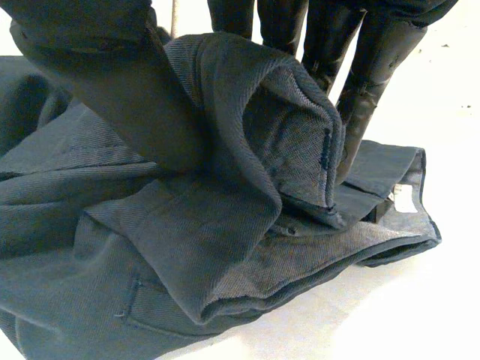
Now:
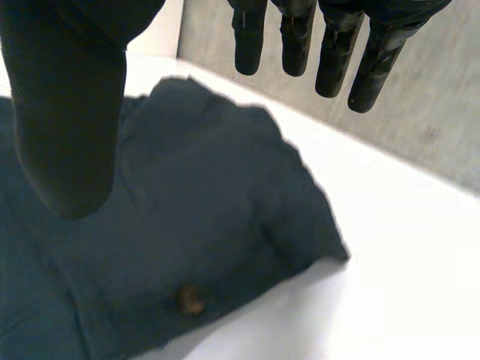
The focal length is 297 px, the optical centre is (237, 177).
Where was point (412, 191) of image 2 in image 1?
[462, 172]
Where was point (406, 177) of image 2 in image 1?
[448, 158]
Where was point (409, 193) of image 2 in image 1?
[459, 175]
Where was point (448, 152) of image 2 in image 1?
out of view
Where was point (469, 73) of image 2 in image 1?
out of view
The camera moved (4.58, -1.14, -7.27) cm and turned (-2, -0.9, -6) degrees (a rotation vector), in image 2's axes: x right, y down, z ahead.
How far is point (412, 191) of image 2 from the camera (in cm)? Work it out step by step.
In image 1: (462, 172)
Lens distortion: small
With the camera's turn undone = (462, 172) rotated by (2, 0.9, 6) degrees = (469, 186)
Disparity in x = 469 - 412 = 57 px
Pixels from centre = 469 - 237 = 232 px
Depth = (focal length * move right - pixels from centre * move ahead) / disparity = (297 * 4.58 - 232 * (-7.27)) / 57 = (1360.26 - (-1686.64)) / 57 = 3046.9 / 57 = 53.5 cm
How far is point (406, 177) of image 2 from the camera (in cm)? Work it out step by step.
In image 1: (448, 158)
Lens distortion: small
With the camera's turn undone = (448, 158) rotated by (2, 0.9, 6) degrees = (457, 170)
Disparity in x = 457 - 406 = 51 px
Pixels from centre = 457 - 237 = 220 px
Depth = (focal length * move right - pixels from centre * move ahead) / disparity = (297 * 4.58 - 220 * (-7.27)) / 51 = (1360.26 - (-1599.4)) / 51 = 2959.66 / 51 = 58.0 cm
